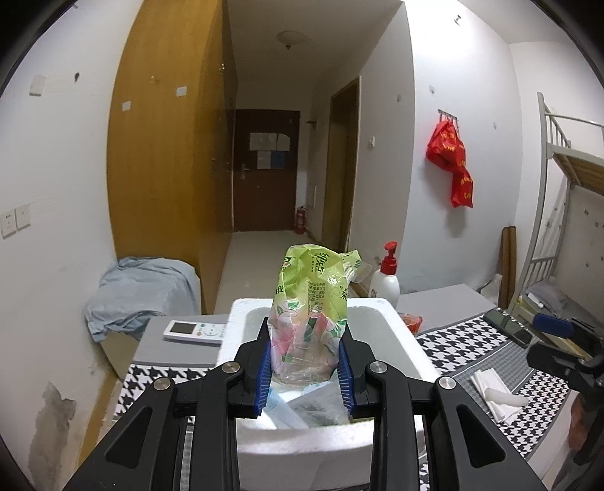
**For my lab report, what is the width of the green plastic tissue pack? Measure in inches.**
1.4 in.

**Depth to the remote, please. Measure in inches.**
15.6 in.

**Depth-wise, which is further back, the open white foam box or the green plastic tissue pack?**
The open white foam box.

